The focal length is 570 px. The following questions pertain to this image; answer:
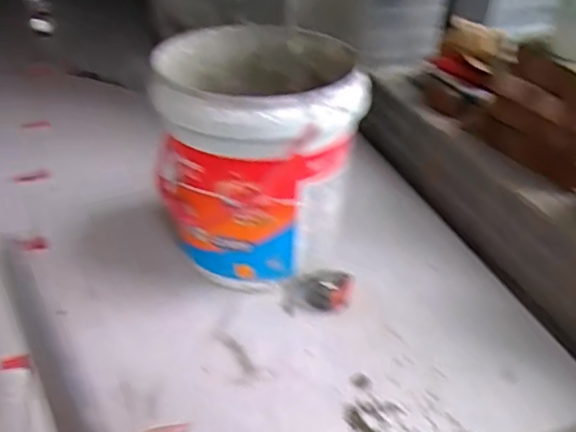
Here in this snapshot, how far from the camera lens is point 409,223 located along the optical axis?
3.024ft

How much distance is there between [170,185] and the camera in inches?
35.07

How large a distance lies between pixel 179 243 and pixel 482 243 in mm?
514

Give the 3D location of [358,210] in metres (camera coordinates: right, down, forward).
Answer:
(0.111, -0.009, 0.893)

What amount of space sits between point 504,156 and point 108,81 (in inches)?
37.32

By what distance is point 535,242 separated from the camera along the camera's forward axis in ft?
3.115

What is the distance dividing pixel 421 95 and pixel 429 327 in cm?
58.2

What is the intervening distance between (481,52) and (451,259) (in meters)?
0.479

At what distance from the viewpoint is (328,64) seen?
97.4 cm

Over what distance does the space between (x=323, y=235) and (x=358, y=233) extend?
58 mm

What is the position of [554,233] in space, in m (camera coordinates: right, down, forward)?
(0.439, 0.029, 0.940)

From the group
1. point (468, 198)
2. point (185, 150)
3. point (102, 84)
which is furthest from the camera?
point (102, 84)

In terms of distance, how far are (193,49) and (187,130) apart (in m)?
0.175

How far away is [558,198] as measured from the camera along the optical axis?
92.8 centimetres

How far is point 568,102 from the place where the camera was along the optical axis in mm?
931

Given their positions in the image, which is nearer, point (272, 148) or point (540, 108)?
point (272, 148)

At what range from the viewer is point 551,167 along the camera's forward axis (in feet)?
3.093

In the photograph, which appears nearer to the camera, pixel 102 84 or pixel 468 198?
pixel 468 198

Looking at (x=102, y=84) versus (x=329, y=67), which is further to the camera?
(x=102, y=84)

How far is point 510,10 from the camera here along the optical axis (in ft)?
4.381

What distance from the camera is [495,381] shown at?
0.805 m

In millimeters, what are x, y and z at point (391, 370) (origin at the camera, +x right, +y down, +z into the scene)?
(150, 223, 825)

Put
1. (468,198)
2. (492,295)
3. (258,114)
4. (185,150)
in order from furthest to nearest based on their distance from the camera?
(468,198)
(492,295)
(185,150)
(258,114)
